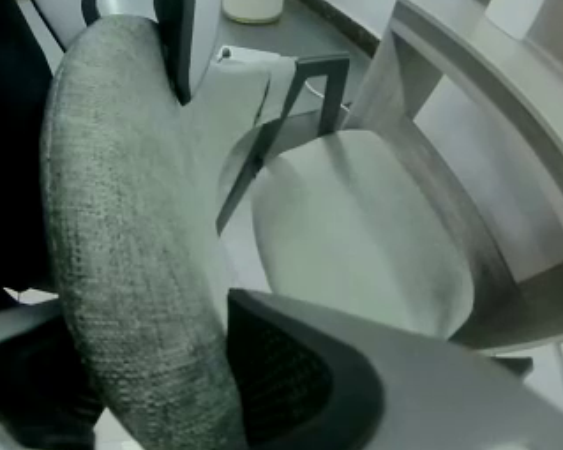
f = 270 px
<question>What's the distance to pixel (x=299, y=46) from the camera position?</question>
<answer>0.984 meters</answer>
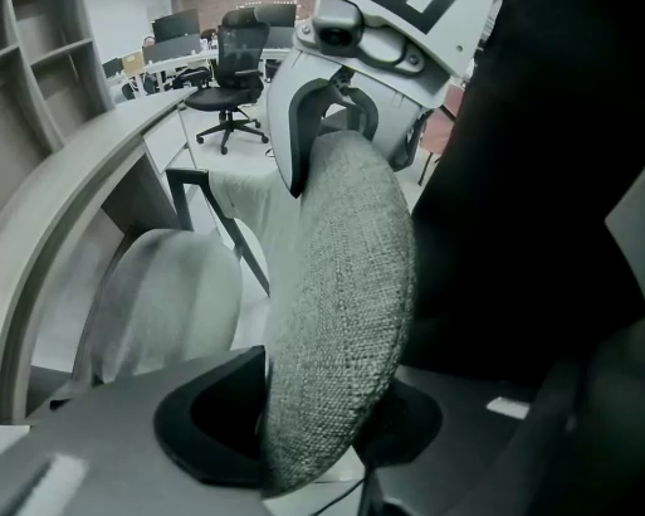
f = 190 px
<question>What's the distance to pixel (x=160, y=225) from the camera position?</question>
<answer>0.561 meters</answer>
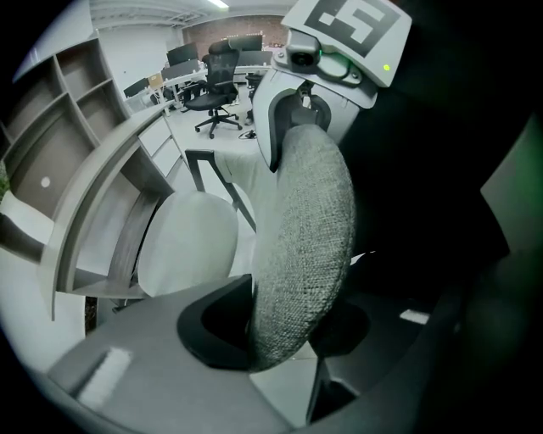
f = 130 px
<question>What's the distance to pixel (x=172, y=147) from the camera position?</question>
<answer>0.597 meters</answer>
